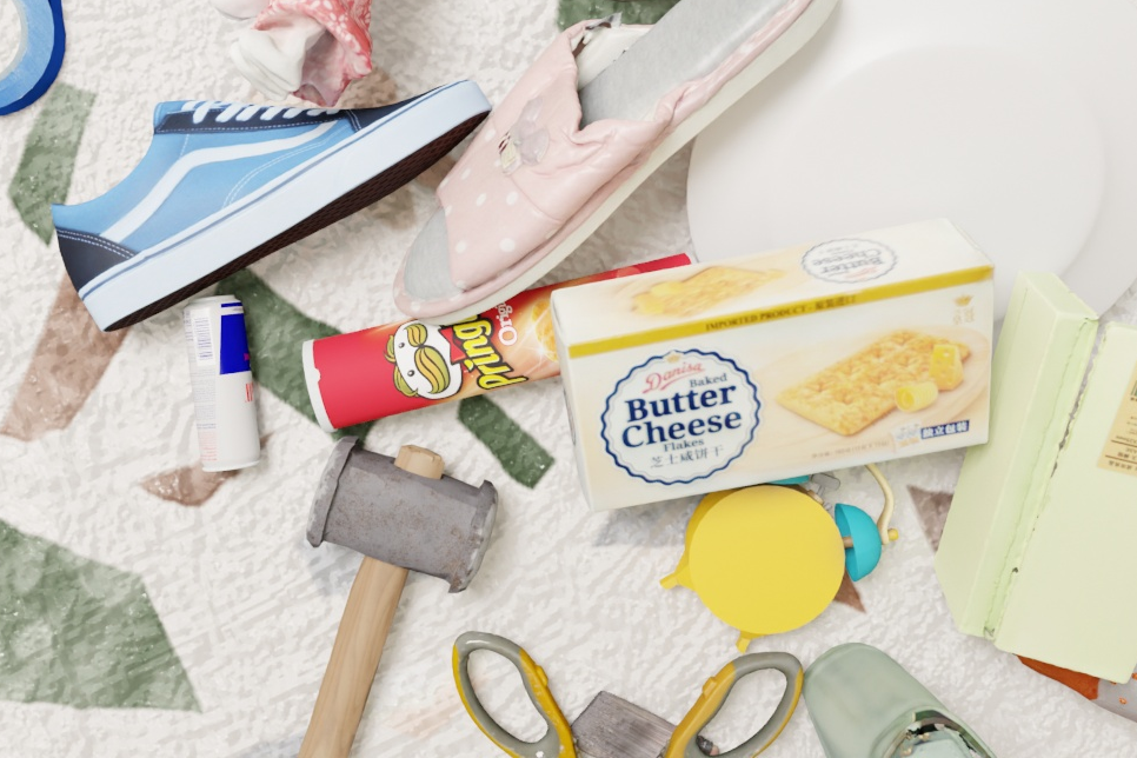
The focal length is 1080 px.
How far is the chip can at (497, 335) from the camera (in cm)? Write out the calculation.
Edge pixels: (302, 355), (688, 263)
Physical size parallel to the image plane ≈ 21.6 cm
Size in the image = sqrt((688 - 302)^2 + (355 - 263)^2) = 397 px
Distance from the camera = focal length * physical size / size in the image = 1080 * 21.6 / 397 = 58.8 cm
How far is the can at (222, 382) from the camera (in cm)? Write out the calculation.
Edge pixels: (212, 296), (232, 470)
Physical size parallel to the image plane ≈ 9.7 cm
Size in the image = sqrt((232 - 212)^2 + (470 - 296)^2) = 175 px
Distance from the camera = focal length * physical size / size in the image = 1080 * 9.7 / 175 = 59.9 cm
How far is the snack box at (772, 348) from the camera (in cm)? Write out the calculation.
Edge pixels: (565, 403), (993, 325)
Physical size parallel to the image plane ≈ 21.9 cm
Size in the image = sqrt((993 - 565)^2 + (403 - 325)^2) = 435 px
Distance from the camera = focal length * physical size / size in the image = 1080 * 21.9 / 435 = 54.4 cm
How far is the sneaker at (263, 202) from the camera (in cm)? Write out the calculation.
Edge pixels: (75, 288), (477, 83)
Physical size parallel to the image plane ≈ 23.7 cm
Size in the image = sqrt((477 - 75)^2 + (288 - 83)^2) = 451 px
Distance from the camera = focal length * physical size / size in the image = 1080 * 23.7 / 451 = 56.8 cm
